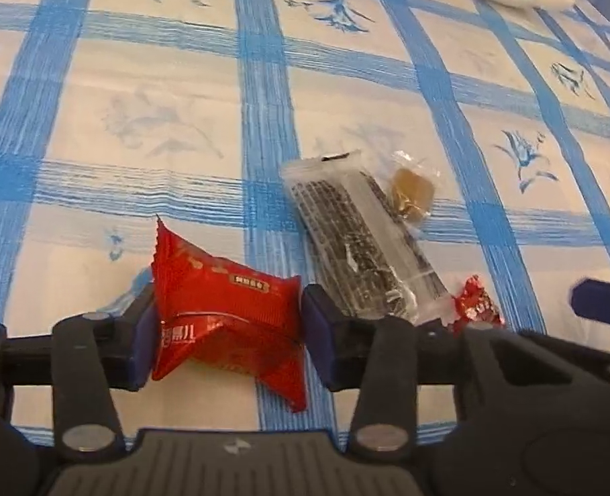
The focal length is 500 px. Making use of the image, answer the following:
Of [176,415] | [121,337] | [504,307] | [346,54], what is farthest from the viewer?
[346,54]

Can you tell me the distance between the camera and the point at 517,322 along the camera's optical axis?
0.230m

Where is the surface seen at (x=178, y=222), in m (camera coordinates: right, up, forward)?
(-0.051, 0.010, 0.196)

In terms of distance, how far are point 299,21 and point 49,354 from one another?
27.7 centimetres

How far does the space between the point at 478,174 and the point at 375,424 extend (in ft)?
0.777

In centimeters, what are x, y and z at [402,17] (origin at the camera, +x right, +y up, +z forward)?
(8.0, 17.3, 35.1)

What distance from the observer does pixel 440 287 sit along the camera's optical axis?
19.8cm

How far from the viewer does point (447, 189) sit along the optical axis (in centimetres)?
26.3

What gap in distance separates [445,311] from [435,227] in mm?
62

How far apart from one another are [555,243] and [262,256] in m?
0.181

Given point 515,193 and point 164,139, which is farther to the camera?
point 515,193

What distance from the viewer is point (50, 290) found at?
16.2 cm

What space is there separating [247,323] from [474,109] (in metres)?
0.242

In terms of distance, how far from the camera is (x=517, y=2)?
1.416ft

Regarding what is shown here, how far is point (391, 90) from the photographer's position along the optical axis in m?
0.294

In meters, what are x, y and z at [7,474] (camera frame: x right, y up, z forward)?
(-0.035, -0.030, 0.050)

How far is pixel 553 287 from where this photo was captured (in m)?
0.252

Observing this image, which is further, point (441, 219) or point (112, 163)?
point (441, 219)

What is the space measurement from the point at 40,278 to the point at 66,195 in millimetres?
39

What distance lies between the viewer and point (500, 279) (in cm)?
24.2

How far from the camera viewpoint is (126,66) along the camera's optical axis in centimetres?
23.1

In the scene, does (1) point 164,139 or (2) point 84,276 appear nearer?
(2) point 84,276

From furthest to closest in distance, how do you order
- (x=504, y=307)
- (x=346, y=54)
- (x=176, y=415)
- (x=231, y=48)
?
(x=346, y=54) → (x=231, y=48) → (x=504, y=307) → (x=176, y=415)
